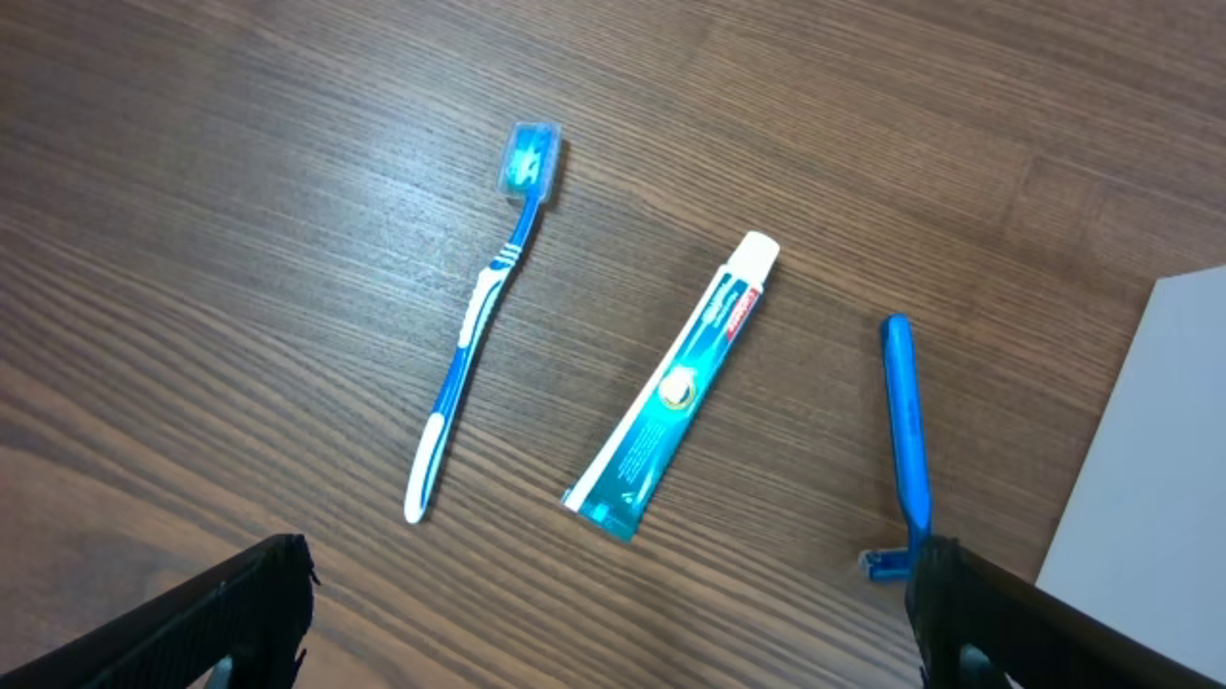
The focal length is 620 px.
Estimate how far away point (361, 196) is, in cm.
28.7
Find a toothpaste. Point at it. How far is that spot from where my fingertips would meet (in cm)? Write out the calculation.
Where the fingertips would meet: pixel (607, 566), depth ≈ 9.5 cm
Toothpaste: pixel (610, 490), depth ≈ 26.8 cm
Forward = object depth - fingertip depth = 26.8 - 9.5 = 17.3 cm
Right of the fingertips ≈ -0.1 cm
Down from the fingertips ≈ 2.9 cm
Distance = sqrt(forward^2 + right^2 + down^2) = sqrt(17.3^2 + (-0.1)^2 + 2.9^2) = 17.5 cm
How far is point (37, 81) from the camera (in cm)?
29.4
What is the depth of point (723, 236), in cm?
28.5
